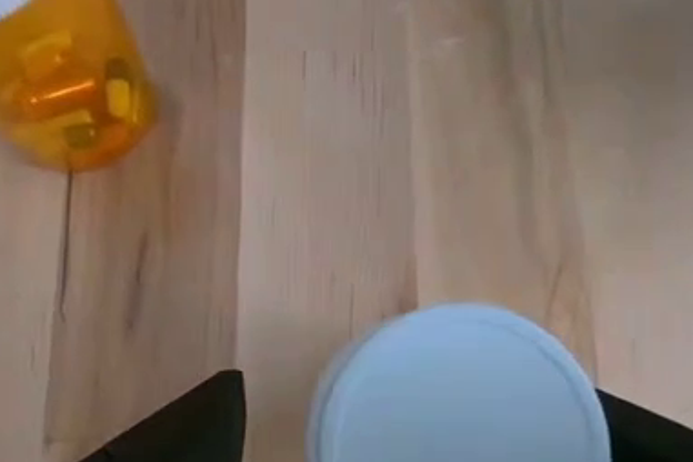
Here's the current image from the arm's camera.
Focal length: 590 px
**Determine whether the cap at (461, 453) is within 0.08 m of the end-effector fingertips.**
Yes.

